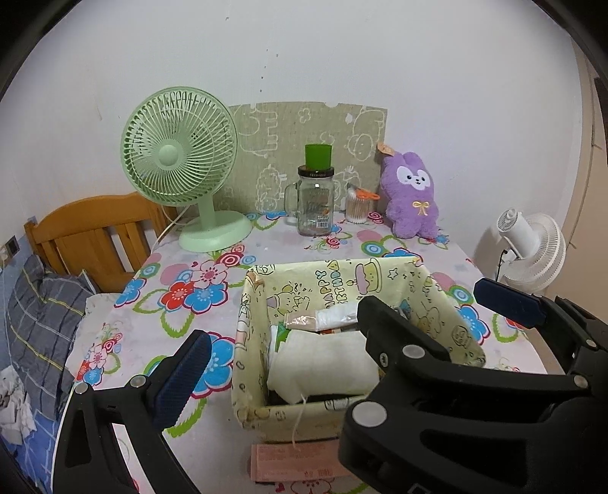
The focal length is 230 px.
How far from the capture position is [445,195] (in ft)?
1.922

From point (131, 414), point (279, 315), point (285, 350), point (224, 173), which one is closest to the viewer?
point (131, 414)

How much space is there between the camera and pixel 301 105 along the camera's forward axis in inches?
17.60

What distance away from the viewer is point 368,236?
1.614 ft

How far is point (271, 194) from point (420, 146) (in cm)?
41.7

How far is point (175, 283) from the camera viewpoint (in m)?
0.363

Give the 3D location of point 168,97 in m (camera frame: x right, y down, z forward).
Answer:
(-0.207, -0.253, 0.237)

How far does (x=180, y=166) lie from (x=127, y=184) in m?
0.379

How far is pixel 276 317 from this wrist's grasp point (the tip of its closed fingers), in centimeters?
14.9

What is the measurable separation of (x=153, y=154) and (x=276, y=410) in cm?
37.6

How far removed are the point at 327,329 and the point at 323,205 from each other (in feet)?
0.901

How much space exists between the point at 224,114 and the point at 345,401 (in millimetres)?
382

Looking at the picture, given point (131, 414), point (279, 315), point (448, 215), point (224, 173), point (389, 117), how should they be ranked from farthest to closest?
point (448, 215)
point (389, 117)
point (224, 173)
point (279, 315)
point (131, 414)

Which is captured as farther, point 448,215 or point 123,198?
point 448,215

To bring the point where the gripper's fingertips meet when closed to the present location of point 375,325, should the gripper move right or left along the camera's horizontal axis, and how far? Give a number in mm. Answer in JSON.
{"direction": "right", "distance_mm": 27}

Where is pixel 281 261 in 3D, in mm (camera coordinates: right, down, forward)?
(-45, -8, 416)

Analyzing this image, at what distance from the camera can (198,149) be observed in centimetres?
29.6

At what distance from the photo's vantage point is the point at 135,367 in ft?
0.733

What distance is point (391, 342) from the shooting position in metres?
0.072

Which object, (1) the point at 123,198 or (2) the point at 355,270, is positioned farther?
(1) the point at 123,198

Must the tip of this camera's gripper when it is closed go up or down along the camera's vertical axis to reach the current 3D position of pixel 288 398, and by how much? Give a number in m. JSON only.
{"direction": "down", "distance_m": 0.066}

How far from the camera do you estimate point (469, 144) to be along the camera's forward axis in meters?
0.489

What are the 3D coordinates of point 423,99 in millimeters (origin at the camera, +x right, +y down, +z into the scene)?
(298, -423, 426)

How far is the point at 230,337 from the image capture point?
28.0 cm

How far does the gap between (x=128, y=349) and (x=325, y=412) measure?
0.954 feet

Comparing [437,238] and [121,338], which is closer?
[121,338]

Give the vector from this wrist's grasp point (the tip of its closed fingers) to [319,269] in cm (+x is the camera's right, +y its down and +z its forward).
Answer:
(1.4, -3.1, 11.2)
